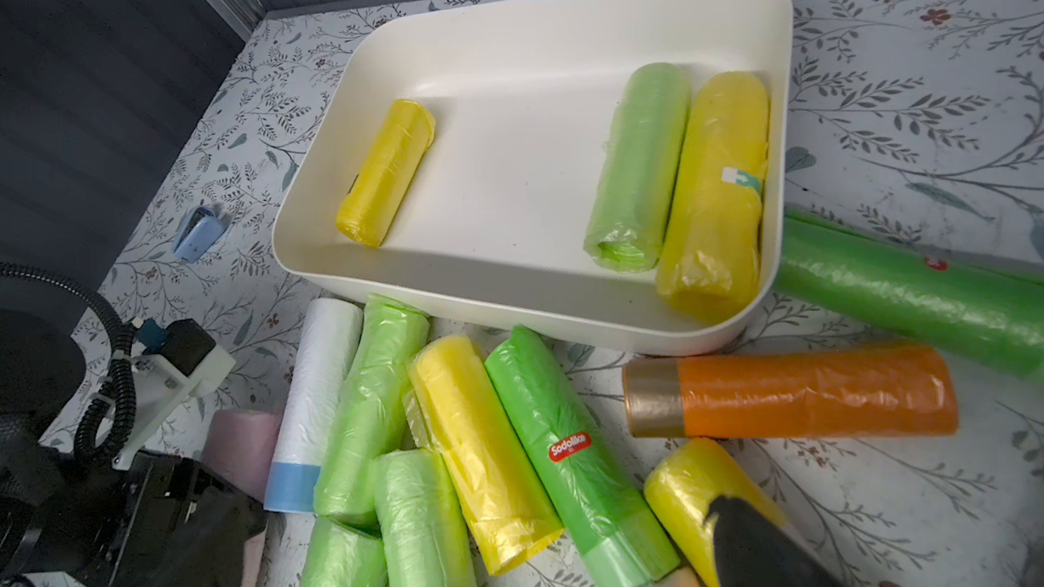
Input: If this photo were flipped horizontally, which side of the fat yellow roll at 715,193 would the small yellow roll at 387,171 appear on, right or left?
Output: right
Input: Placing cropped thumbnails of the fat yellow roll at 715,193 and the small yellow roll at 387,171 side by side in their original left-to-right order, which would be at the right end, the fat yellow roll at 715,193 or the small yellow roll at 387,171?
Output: the fat yellow roll
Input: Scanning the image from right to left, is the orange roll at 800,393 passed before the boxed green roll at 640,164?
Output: yes
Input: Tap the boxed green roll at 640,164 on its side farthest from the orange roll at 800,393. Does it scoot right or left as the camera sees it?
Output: right
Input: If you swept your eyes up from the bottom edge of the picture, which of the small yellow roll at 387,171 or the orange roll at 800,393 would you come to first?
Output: the orange roll
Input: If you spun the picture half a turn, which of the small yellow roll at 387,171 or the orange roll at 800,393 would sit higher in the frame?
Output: the orange roll
